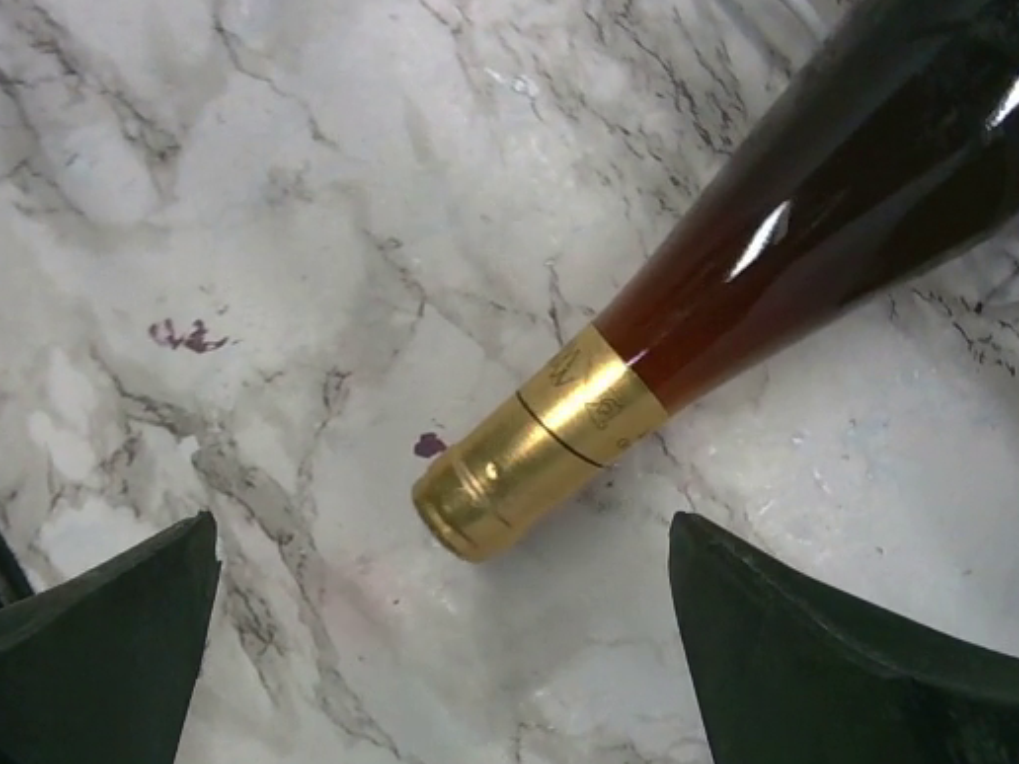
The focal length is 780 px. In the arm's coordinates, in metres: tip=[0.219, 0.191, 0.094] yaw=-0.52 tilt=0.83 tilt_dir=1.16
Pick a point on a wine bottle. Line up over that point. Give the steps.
Wine bottle: pixel (940, 115)
Spot straight below the gripper: (467, 504)
Gap right in the image ≈ 0.099 m
Gap up in the image ≈ 0.080 m
Image right, in the arm's axes = (cos(yaw), sin(yaw)) = (cos(-0.52), sin(-0.52)) = (0.868, -0.497)
Image up, in the arm's axes = (-sin(yaw), cos(yaw)) = (0.497, 0.868)
Move = gap right · image right + gap up · image up = 0.099 · (0.868, -0.497) + 0.080 · (0.497, 0.868) = (0.126, 0.020) m
New position = tip + move = (0.219, 0.191) + (0.126, 0.020) = (0.345, 0.211) m
Length of the move = √(0.126² + 0.020²) = 0.128 m
Lined up before moving (within 0.02 m)? 0.128 ≥ 0.02, so no
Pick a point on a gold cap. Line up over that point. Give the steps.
Gold cap: pixel (585, 407)
Spot straight below the gripper: (467, 504)
Gap right in the image ≈ 0.028 m
Gap up in the image ≈ 0.023 m
Image right, in the arm's axes = (cos(yaw), sin(yaw)) = (cos(-0.52), sin(-0.52)) = (0.868, -0.497)
Image up, in the arm's axes = (-sin(yaw), cos(yaw)) = (0.497, 0.868)
Move = gap right · image right + gap up · image up = 0.028 · (0.868, -0.497) + 0.023 · (0.497, 0.868) = (0.036, 0.006) m
New position = tip + move = (0.219, 0.191) + (0.036, 0.006) = (0.255, 0.197) m
Length of the move = √(0.036² + 0.006²) = 0.036 m
Lined up before moving (within 0.02 m)? 0.036 ≥ 0.02, so no
